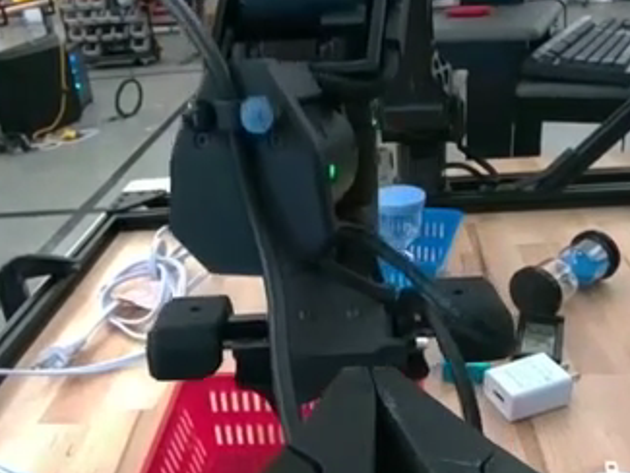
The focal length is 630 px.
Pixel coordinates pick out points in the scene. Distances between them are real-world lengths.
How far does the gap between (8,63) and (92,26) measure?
1.222m

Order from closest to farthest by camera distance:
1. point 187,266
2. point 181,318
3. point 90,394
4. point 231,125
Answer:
point 231,125
point 181,318
point 90,394
point 187,266

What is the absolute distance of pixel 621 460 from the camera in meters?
0.371

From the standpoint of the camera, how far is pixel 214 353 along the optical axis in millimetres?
310

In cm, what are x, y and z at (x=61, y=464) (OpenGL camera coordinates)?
(-17.0, -15.3, -40.9)

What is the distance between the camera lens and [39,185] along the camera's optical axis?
3420 millimetres

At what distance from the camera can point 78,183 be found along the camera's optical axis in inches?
133.98

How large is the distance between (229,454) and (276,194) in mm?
240

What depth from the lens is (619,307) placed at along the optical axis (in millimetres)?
524

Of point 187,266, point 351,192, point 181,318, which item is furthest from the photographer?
point 187,266

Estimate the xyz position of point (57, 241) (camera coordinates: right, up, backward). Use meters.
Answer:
(-1.134, -0.025, -2.763)

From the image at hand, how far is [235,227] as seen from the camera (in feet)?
0.747

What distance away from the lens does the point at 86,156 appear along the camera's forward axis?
3817 millimetres

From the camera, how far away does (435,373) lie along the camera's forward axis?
0.465m

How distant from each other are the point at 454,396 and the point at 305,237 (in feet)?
0.853

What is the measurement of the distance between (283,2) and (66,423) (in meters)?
0.339

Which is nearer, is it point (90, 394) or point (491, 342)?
point (491, 342)

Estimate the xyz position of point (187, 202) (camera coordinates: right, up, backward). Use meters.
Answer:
(-0.046, 0.012, -0.229)

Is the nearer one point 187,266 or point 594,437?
point 594,437

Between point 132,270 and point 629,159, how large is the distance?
0.615 metres

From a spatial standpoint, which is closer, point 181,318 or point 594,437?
point 181,318

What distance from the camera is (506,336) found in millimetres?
306

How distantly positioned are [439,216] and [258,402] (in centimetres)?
28.8
